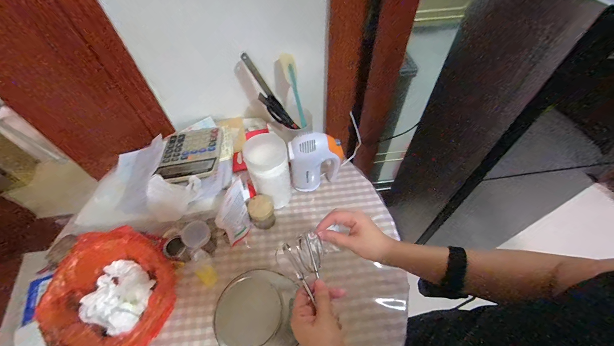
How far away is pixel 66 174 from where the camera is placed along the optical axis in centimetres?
176.9

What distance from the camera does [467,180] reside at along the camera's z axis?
1.111 metres

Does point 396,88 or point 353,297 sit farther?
point 396,88

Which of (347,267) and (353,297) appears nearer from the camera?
(347,267)

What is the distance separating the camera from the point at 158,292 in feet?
1.635

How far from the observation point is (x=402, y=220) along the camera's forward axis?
141.4 cm

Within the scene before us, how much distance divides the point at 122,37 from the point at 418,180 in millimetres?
1219

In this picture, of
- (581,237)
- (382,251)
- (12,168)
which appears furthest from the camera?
(12,168)

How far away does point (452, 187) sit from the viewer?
46.22 inches

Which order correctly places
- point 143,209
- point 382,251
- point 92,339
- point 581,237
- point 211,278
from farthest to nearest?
point 581,237, point 143,209, point 211,278, point 92,339, point 382,251

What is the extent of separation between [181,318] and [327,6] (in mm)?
790

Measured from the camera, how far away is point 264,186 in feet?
2.043

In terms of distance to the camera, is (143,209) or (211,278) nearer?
(211,278)

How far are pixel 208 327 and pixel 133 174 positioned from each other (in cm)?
46.5

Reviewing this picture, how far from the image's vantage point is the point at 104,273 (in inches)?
20.68

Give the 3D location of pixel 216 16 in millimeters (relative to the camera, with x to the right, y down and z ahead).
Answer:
(-228, -393, 662)

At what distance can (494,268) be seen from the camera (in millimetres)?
360

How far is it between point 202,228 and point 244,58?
1.408 ft

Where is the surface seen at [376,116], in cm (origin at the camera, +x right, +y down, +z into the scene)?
(31.9, -26.0, 120.1)

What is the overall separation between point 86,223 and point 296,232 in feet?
1.740

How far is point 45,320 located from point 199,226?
0.943ft

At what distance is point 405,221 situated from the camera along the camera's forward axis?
4.633 feet

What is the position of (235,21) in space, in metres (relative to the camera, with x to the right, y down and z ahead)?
(-0.186, -0.391, 0.678)
